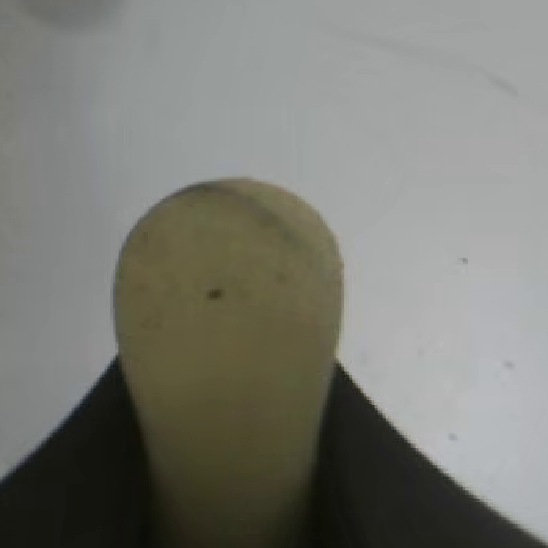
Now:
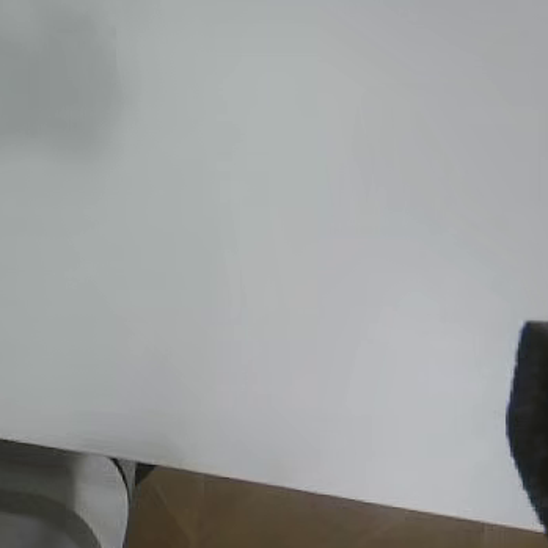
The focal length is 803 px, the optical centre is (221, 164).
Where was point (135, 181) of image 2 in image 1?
out of view
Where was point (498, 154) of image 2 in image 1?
out of view
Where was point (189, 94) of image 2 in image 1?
out of view
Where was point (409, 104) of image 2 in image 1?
out of view
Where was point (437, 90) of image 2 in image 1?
out of view
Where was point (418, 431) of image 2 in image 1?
out of view
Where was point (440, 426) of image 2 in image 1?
out of view
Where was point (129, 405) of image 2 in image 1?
out of view
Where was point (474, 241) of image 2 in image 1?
out of view
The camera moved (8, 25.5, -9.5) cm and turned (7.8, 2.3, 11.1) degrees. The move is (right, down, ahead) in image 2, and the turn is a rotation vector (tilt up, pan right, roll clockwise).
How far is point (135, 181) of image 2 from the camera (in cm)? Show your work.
Match in image 1: out of view, so can't triangulate
Depth by eye ≈ 39.3 cm
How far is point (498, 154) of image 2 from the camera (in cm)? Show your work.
Match in image 1: out of view, so can't triangulate
Depth by eye ≈ 39.6 cm
